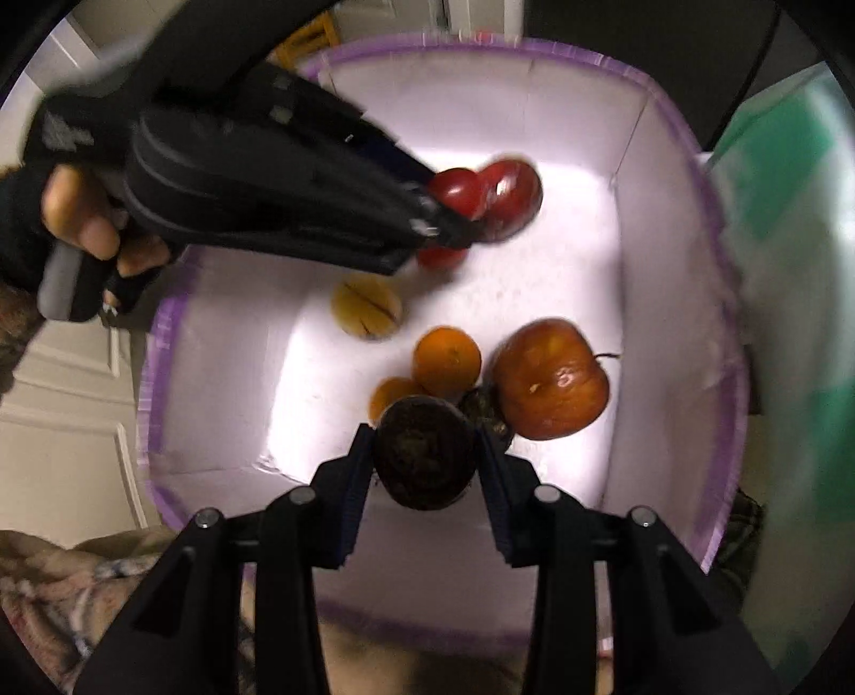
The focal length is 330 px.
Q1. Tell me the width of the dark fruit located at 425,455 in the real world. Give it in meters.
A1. About 0.034 meters.

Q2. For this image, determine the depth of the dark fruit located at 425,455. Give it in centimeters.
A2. About 10.1 centimeters.

